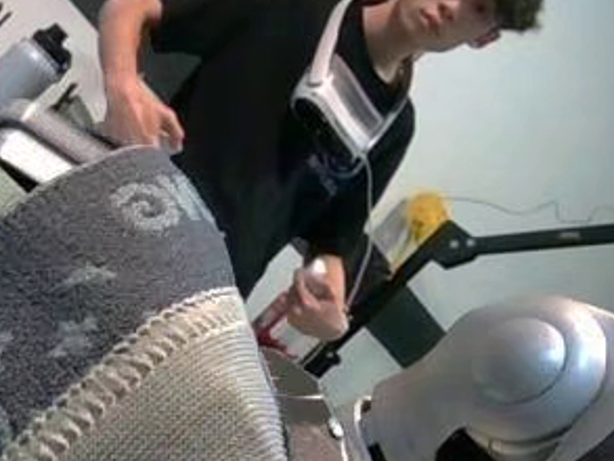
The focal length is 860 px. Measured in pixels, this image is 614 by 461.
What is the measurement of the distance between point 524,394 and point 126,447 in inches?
11.26

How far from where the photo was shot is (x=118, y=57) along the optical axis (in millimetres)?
1231

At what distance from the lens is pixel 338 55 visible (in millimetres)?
1288

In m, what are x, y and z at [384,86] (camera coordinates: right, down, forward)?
(0.113, -0.220, 1.335)

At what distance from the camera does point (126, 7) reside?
1276 mm

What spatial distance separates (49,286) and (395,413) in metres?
0.327

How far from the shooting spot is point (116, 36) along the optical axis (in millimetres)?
1248

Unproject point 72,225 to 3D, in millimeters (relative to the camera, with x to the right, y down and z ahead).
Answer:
(-22, -1, 76)

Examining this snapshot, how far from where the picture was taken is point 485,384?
344mm

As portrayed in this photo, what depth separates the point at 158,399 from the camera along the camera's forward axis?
2.70 inches

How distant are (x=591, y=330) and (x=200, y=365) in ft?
0.959

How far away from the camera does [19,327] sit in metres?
0.078

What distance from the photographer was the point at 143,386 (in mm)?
68

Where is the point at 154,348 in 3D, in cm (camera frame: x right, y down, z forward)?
(-1.3, 1.0, 7.0)

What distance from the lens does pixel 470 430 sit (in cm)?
35.5

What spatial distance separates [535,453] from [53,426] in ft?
0.975
